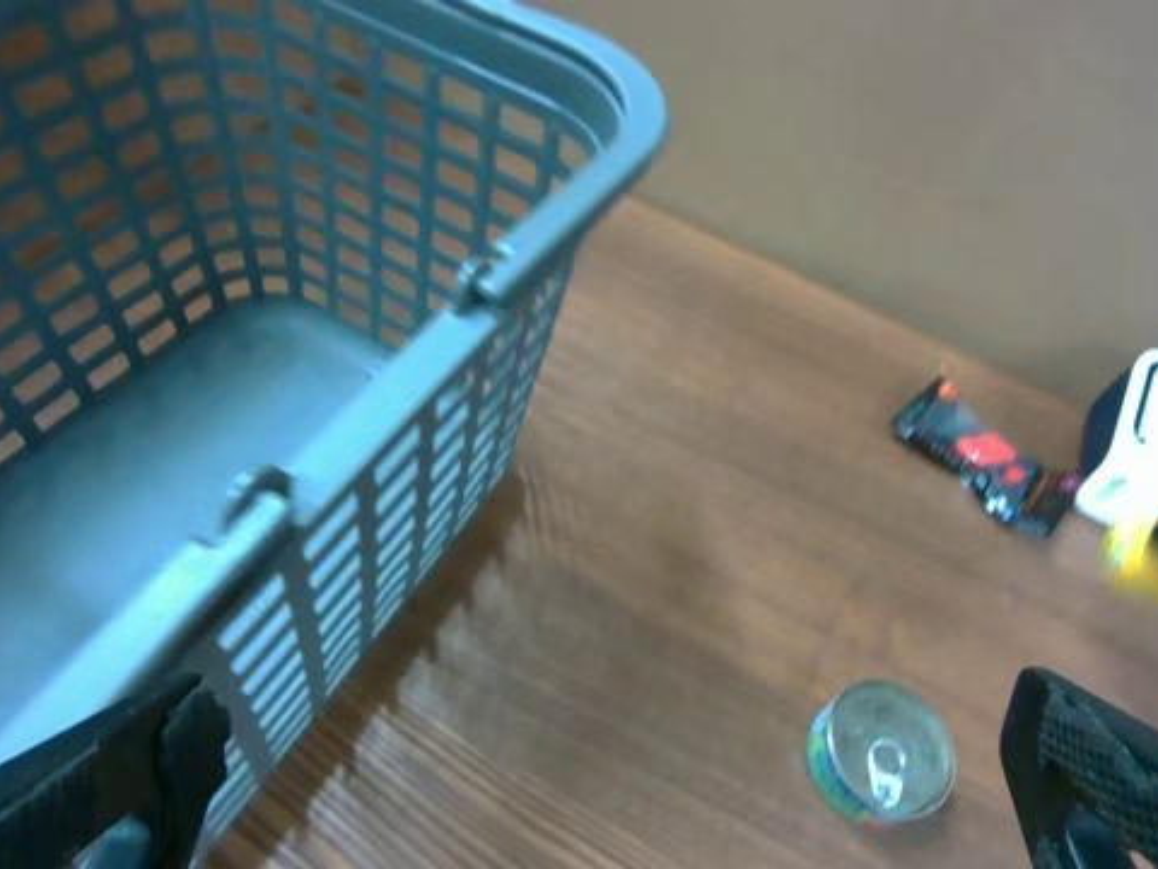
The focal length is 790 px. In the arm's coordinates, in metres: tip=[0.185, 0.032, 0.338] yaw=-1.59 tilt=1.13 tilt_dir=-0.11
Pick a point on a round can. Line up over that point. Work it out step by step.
Round can: at (879, 747)
Where the gripper would land: below the picture
Gap right in the picture ≈ 0.214 m
Gap up in the picture ≈ 0.101 m
Picture right, in the arm's axes = (cos(yaw), sin(yaw)) = (cos(-1.59), sin(-1.59)) = (-0.019, -1.000)
Picture up, in the arm's axes = (-sin(yaw), cos(yaw)) = (1.000, -0.019)
Move = gap right × picture right + gap up × picture up = 0.214 × (-0.019, -1.000) + 0.101 × (1.000, -0.019) = (0.097, -0.216) m
Goal = tip + move = (0.185, 0.032) + (0.097, -0.216) = (0.282, -0.184) m
Length of the move = √(0.097² + (-0.216)²) = 0.237 m
Lined up to begin with (within 0.02 m)? 0.237 ≥ 0.02, so no
